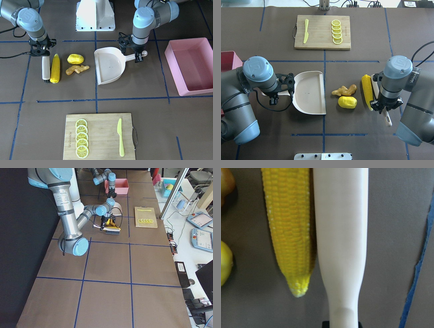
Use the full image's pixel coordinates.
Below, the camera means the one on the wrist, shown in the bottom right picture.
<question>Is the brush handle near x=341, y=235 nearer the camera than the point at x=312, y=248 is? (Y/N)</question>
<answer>Y</answer>
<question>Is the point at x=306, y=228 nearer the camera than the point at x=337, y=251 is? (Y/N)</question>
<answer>N</answer>
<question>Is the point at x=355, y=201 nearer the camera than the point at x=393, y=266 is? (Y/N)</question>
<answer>Y</answer>
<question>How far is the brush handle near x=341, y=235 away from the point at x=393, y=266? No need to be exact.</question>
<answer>0.14 meters</answer>
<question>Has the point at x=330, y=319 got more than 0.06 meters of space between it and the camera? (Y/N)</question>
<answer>Y</answer>
